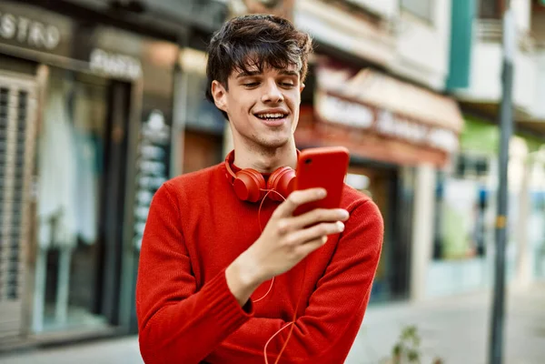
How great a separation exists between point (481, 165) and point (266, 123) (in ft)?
56.2

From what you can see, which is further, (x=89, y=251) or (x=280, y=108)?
(x=89, y=251)

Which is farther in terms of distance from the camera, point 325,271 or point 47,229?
point 47,229

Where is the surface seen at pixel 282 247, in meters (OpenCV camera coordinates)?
(0.02, 0.14, 1.59)

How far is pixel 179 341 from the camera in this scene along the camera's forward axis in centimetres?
181

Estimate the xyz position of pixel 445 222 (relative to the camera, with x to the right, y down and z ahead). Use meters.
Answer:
(3.75, 0.88, 16.73)

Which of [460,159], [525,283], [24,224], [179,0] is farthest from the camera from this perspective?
[525,283]

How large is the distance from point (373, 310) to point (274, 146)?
11.7 m

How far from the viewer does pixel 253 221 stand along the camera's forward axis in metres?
2.17

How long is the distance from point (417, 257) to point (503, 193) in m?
7.54

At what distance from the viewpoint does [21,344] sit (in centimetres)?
742

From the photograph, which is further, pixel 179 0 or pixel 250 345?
pixel 179 0

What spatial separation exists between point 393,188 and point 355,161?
1.67m

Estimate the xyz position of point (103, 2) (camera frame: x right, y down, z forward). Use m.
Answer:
(-1.77, -1.87, 8.05)

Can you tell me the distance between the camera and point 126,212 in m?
8.64

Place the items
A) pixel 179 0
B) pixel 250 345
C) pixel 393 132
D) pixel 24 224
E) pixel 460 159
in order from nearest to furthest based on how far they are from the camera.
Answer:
pixel 250 345, pixel 24 224, pixel 179 0, pixel 393 132, pixel 460 159

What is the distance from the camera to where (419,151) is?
13.6 meters

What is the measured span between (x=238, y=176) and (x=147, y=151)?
22.4ft

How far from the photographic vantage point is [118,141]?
8680 mm

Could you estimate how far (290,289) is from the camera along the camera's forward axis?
6.98 feet

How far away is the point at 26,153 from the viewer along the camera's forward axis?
7.53m

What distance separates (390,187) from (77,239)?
8.04 metres

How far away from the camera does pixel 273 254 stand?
63.2 inches
